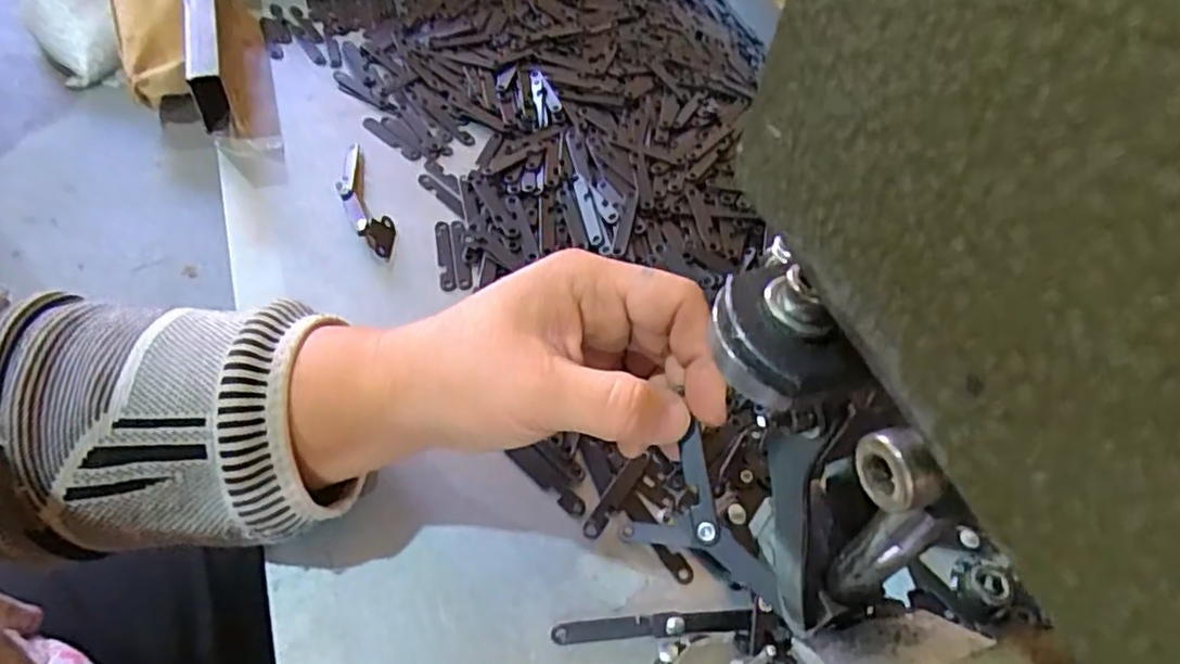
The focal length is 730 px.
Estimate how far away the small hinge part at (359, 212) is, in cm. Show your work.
Edge pixels: (345, 159), (389, 260)
True size: about 6.4 cm
Size in pixels = sqrt((389 - 345)^2 + (260 - 159)^2) = 110 px
Distance = focal length * true size / size in pixels = 730 * 6.4 / 110 = 42.5 cm
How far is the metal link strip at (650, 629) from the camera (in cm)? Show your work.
Edge pixels: (550, 635), (751, 617)
True size: about 8.0 cm
Size in pixels = sqrt((751 - 550)^2 + (635 - 617)^2) = 202 px
Distance = focal length * true size / size in pixels = 730 * 8.0 / 202 = 28.9 cm
